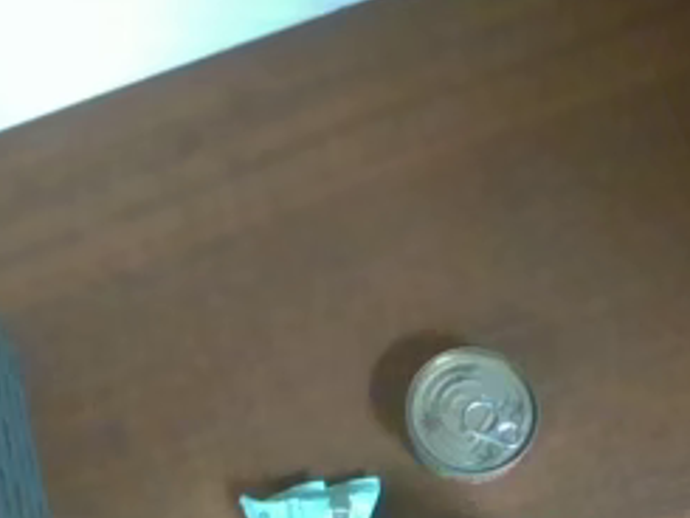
[INFO] gripper opening for the tin can at (x=468, y=403): 7.4 centimetres
